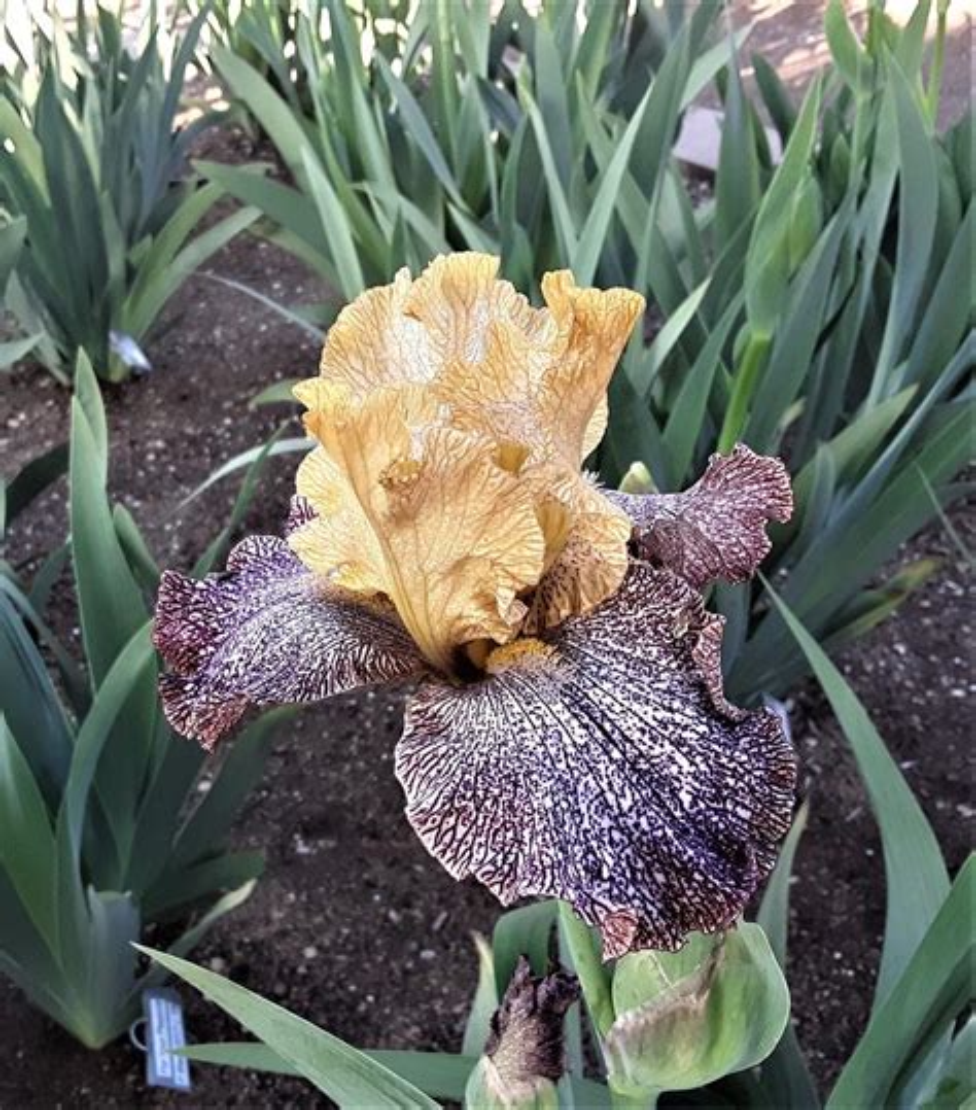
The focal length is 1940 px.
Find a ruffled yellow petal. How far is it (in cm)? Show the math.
Position in the image: (466, 456)
Endpoints: (449, 670), (478, 254)
Apparent size = √((478 − 449)² + (670 − 254)²) = 417 px
Real size ≈ 9.0 cm
Depth = focal length × real size / apparent size = 1940 × 9.0 / 417 = 41.9 cm
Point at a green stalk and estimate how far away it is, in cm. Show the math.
Position in the image: (587, 968)
Endpoints: (565, 903), (608, 1030)
Apparent size = √((608 − 565)² + (1030 − 903)²) = 134 px
Real size ≈ 3.0 cm
Depth = focal length × real size / apparent size = 1940 × 3.0 / 134 = 43.4 cm
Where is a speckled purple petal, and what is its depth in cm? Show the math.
Position in the image: (604, 771)
Endpoints: (398, 746), (789, 795)
Apparent size = √((789 − 398)² + (795 − 746)²) = 394 px
Real size ≈ 8.0 cm
Depth = focal length × real size / apparent size = 1940 × 8.0 / 394 = 39.4 cm
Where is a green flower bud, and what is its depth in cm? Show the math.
Position in the image: (694, 1012)
Endpoints: (608, 1065), (777, 964)
Apparent size = √((777 − 608)² + (1065 − 964)²) = 197 px
Real size ≈ 4.0 cm
Depth = focal length × real size / apparent size = 1940 × 4.0 / 197 = 39.4 cm
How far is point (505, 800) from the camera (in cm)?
39.2
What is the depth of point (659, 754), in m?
0.40
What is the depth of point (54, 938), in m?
0.59
